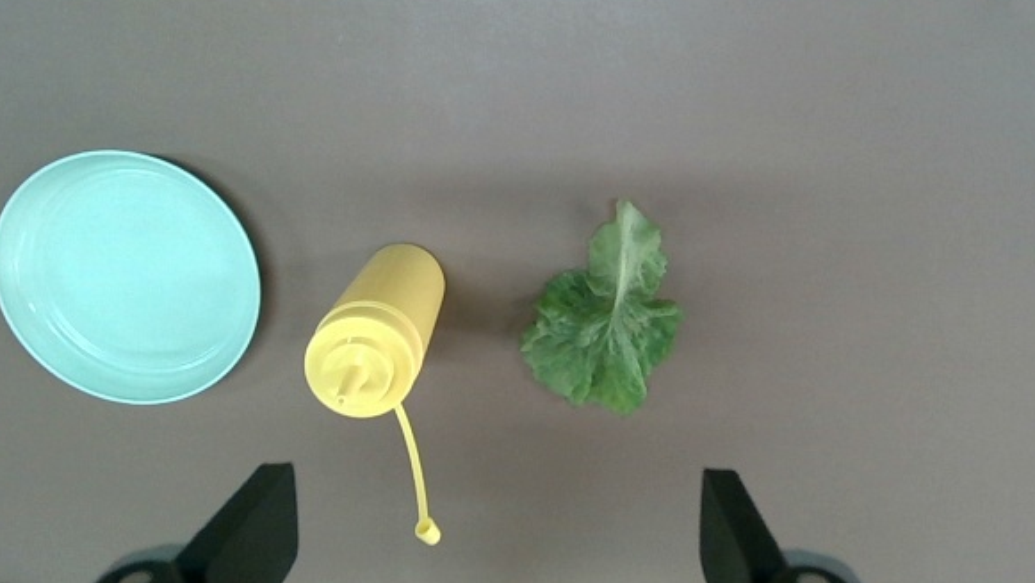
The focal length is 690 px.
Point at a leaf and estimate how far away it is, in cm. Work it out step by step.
Position in the image: (601, 336)
Opposite edges: (567, 396), (655, 227)
Size in the image = √((655 − 567)² + (396 − 227)²) = 191 px
Real size ≈ 15.5 cm
Distance from the camera = focal length × real size / size in the image = 690 × 15.5 / 191 = 56.0 cm
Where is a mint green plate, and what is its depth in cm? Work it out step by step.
Position in the image: (125, 270)
Opposite edges: (125, 152), (125, 402)
Size in the image = 402 − 152 = 250 px
Real size ≈ 19.9 cm
Distance from the camera = focal length × real size / size in the image = 690 × 19.9 / 250 = 54.9 cm
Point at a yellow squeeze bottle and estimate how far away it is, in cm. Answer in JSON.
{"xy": [366, 350], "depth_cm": 37.7}
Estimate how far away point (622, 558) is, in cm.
60.5
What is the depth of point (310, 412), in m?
0.569
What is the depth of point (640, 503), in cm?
59.3
